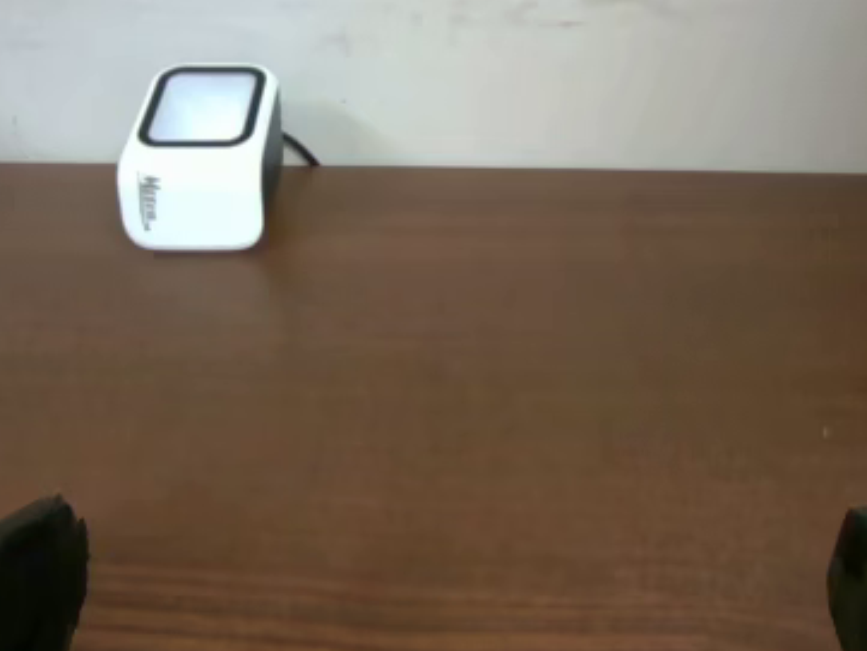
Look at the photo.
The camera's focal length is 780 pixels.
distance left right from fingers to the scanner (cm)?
left: 15.6 cm

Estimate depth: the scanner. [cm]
48.0 cm

